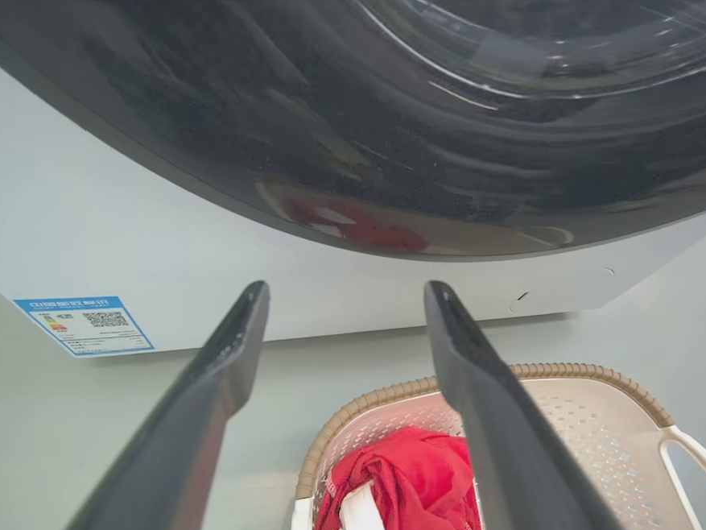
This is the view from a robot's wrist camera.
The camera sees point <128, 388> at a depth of 34.9 cm.
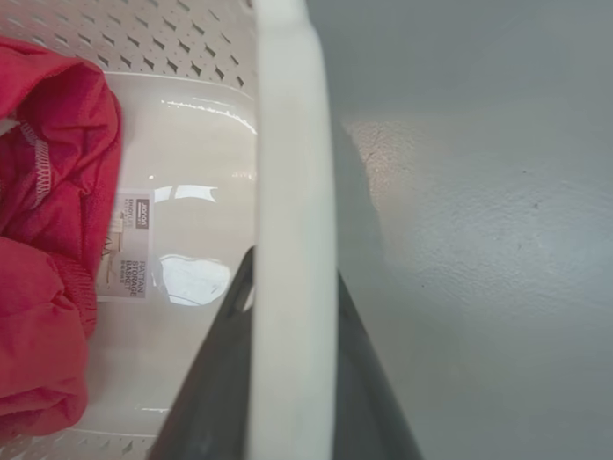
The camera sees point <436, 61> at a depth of 26.3 cm.
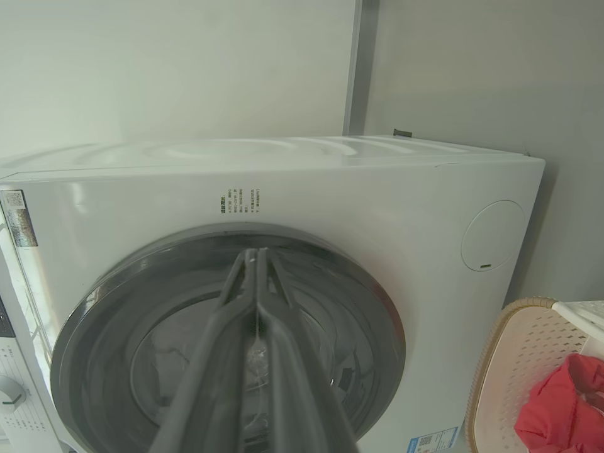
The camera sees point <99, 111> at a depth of 85.0 cm.
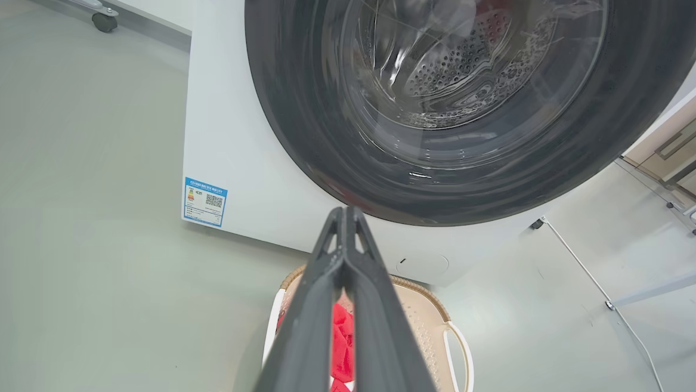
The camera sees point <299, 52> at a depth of 33.3 cm.
